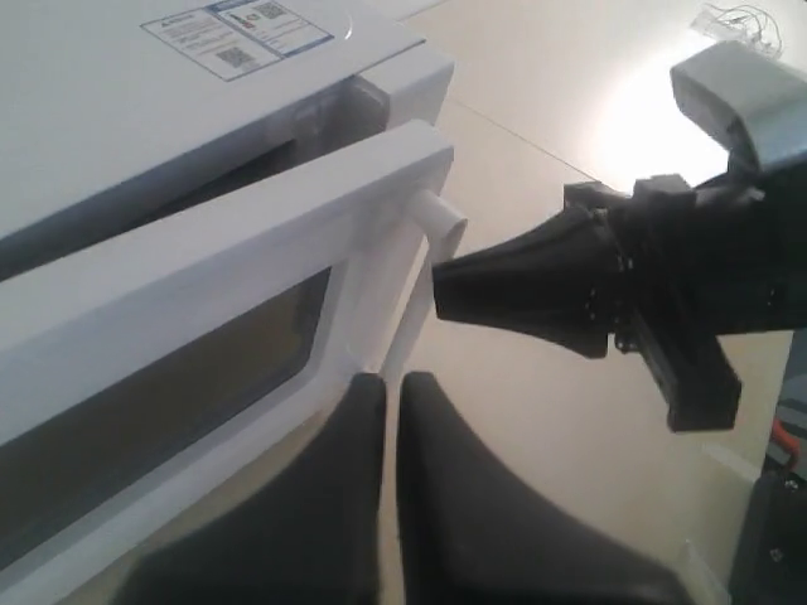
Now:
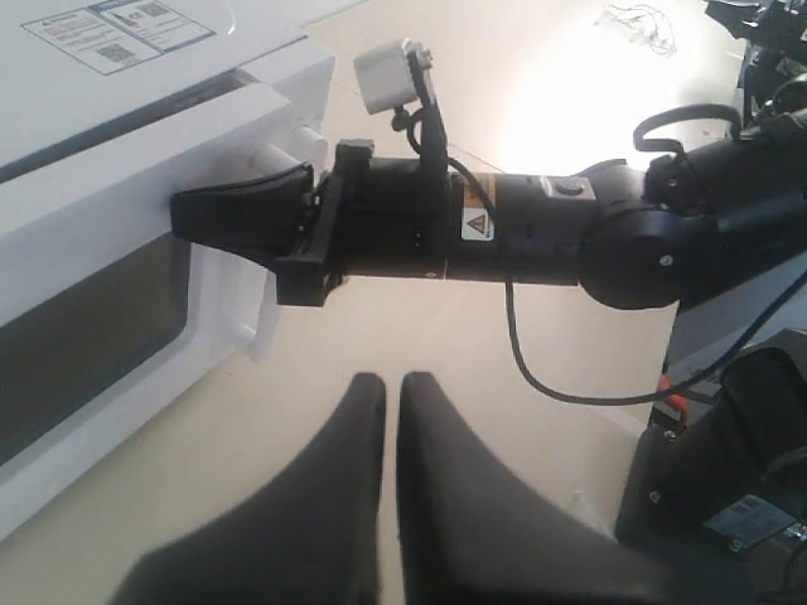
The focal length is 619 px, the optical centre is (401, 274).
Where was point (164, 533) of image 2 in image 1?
hidden
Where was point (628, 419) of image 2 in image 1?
[741, 462]
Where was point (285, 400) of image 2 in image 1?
hidden
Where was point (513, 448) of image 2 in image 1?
[615, 488]
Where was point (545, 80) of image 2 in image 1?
[641, 84]
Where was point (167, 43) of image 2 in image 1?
[285, 47]
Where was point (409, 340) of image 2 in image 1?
[501, 362]
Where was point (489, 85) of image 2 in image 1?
[582, 88]
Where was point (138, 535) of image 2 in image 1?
hidden
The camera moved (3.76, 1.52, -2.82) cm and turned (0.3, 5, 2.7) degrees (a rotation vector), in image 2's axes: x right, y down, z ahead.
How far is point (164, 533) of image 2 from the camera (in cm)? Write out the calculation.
In image 1: hidden, so can't triangulate
Depth ≈ 43.0 cm
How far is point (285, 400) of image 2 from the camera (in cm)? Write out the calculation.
In image 1: hidden, so can't triangulate
Depth ≈ 52.2 cm
